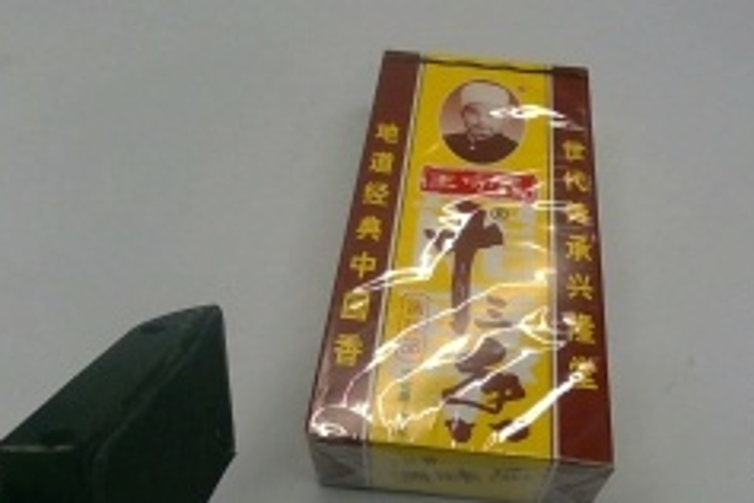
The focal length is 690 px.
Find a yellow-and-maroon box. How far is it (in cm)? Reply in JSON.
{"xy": [459, 409], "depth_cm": 13.2}
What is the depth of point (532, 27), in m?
0.242
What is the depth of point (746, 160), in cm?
20.9
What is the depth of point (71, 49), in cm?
22.5
